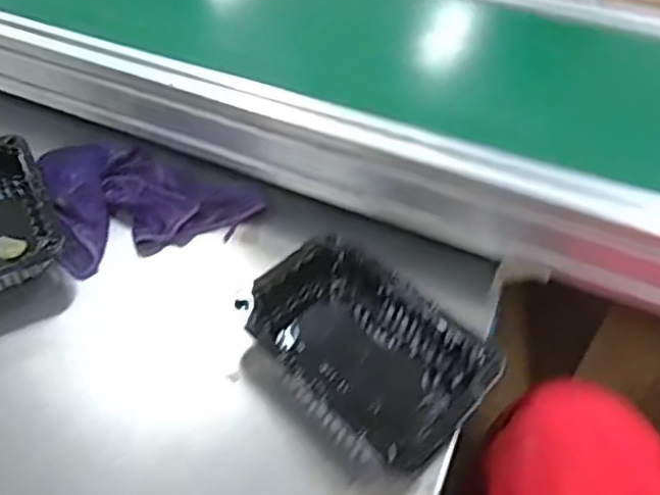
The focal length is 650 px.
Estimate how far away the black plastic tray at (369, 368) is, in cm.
51.3
